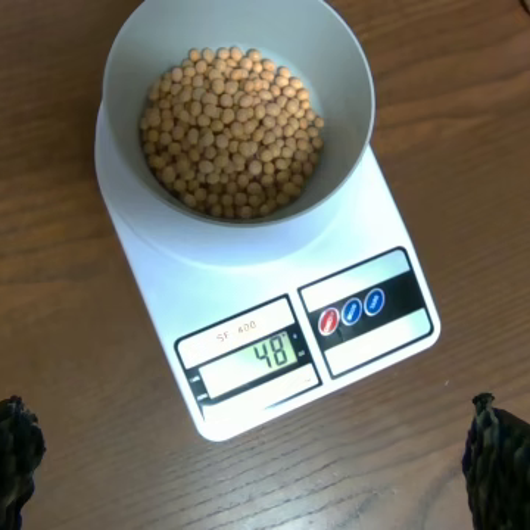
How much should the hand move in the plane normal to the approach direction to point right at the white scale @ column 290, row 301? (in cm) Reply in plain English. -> To line the gripper up with the white scale @ column 290, row 301 in its own frame, it should move 1.9 centimetres to the right and 6.2 centimetres down.
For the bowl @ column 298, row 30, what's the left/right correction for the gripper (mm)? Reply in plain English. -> Measured sideways from the fingers, the position of the bowl @ column 298, row 30 is 20 millimetres to the right.
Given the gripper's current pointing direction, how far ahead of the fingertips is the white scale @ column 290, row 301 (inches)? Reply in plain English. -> In the pointing direction, the distance still to close between the jaws and the white scale @ column 290, row 301 is 6.2 inches.
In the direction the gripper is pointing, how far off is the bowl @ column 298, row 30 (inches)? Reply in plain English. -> The bowl @ column 298, row 30 lies ahead of the gripper tips, along the gripper axis, by 7.5 inches.
